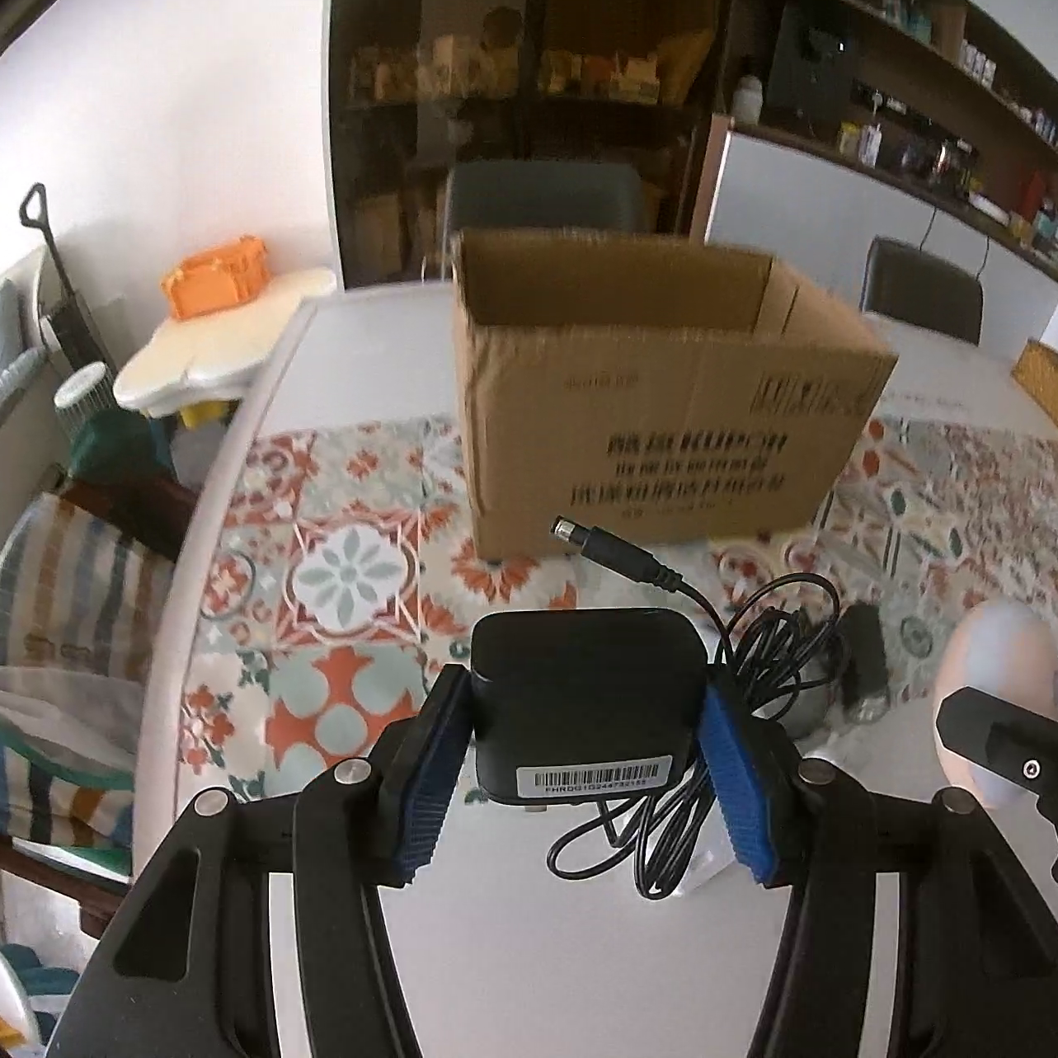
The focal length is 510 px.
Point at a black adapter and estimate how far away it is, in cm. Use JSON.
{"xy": [586, 702], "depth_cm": 10.1}
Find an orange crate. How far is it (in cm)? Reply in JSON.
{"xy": [219, 278], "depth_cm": 94.8}
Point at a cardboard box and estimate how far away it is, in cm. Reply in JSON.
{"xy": [651, 389], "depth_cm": 22.6}
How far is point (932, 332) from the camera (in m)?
0.724
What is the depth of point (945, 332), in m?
0.747
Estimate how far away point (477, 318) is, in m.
0.323
